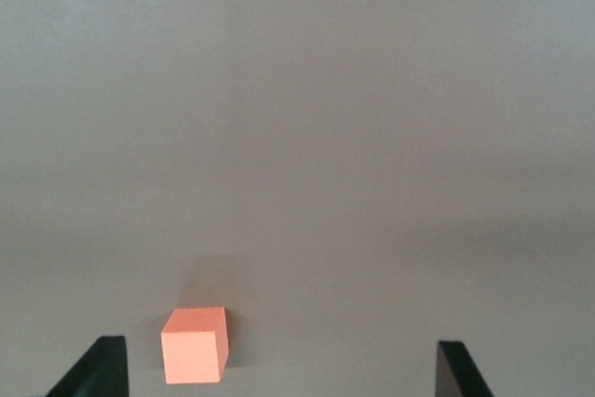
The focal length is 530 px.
- Would a finger opening of 5 inches be too small for the orange block near (196, 350)?
= no
- In this wrist photo, which way must the orange block near (196, 350) be shifted sideways to sit at the horizontal centre?
= right
